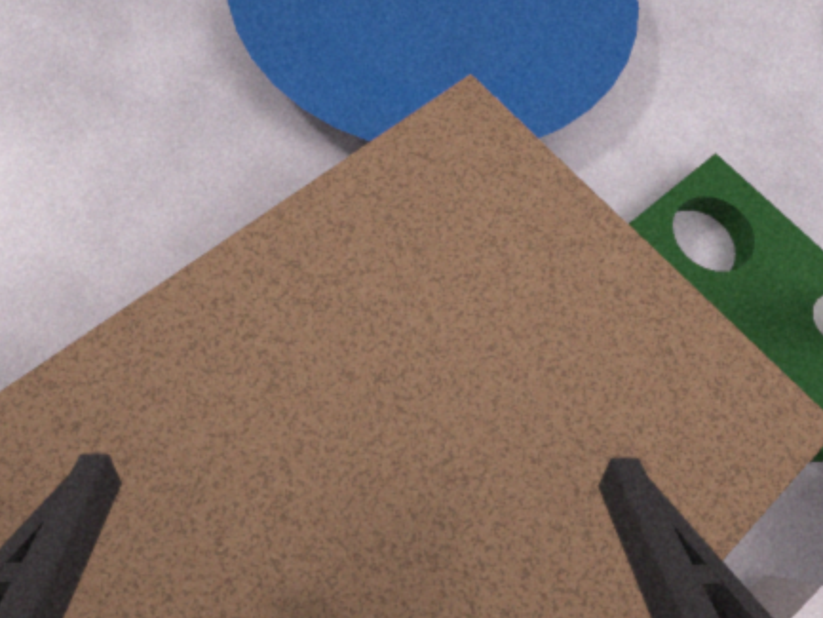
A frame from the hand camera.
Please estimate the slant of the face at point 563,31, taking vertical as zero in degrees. 69
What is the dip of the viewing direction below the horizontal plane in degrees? 69
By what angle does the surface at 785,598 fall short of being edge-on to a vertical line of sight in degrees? 0
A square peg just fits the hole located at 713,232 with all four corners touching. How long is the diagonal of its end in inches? 1.4
